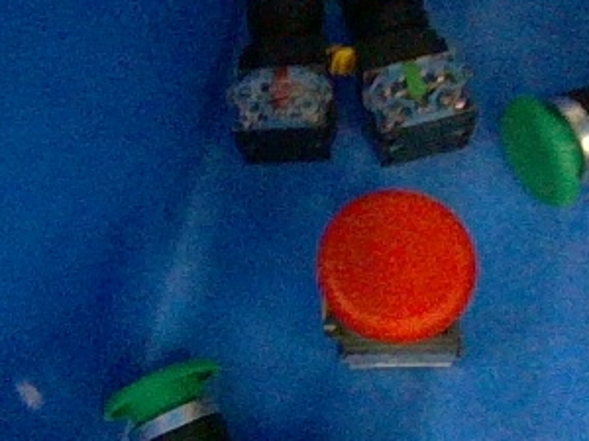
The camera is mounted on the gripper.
Width of the upright red button at [393, 267] greater than 7 cm? Return a boolean.
Answer: false
camera to the upright red button at [393, 267] distance pls
Use cm. Round it.
Answer: roughly 20 cm
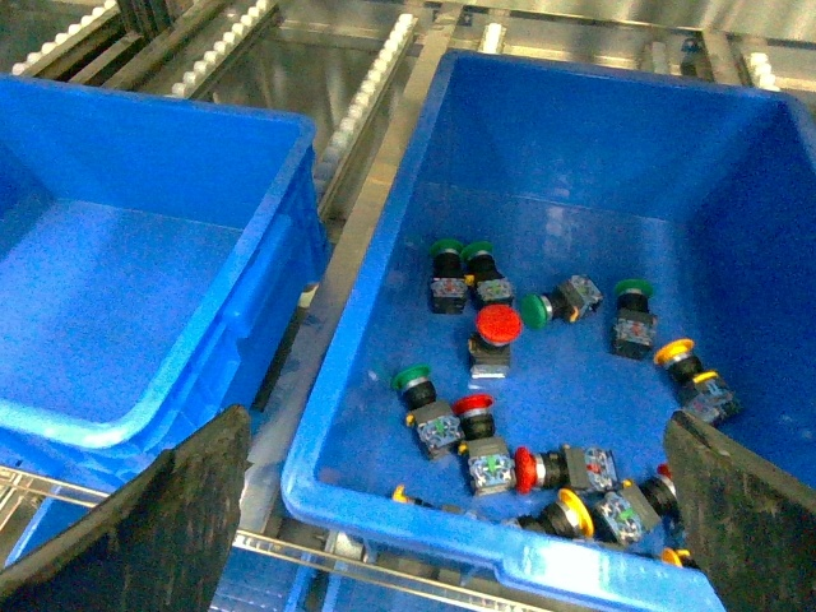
Width of the red cap at [497, 323] greater than 3 cm? Return a boolean.
Answer: true
camera to the red cap at [497, 323] distance pls
Use cm. Round it.
Answer: roughly 45 cm
